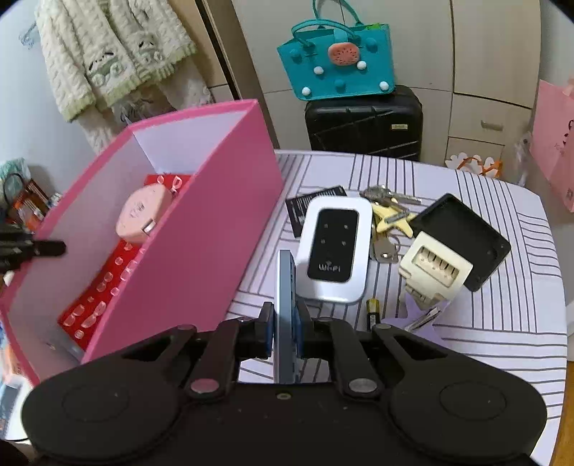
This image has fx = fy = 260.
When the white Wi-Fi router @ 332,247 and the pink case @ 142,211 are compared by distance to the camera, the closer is the white Wi-Fi router.
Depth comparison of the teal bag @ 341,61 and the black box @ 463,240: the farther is the teal bag.
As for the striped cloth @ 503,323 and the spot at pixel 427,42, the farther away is the spot at pixel 427,42.
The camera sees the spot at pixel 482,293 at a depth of 18 centimeters.
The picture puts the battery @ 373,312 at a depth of 19 centimeters.
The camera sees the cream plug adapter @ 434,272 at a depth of 18 centimeters.
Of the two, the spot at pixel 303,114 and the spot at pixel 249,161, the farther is the spot at pixel 303,114.
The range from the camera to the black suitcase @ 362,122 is 71 centimeters.
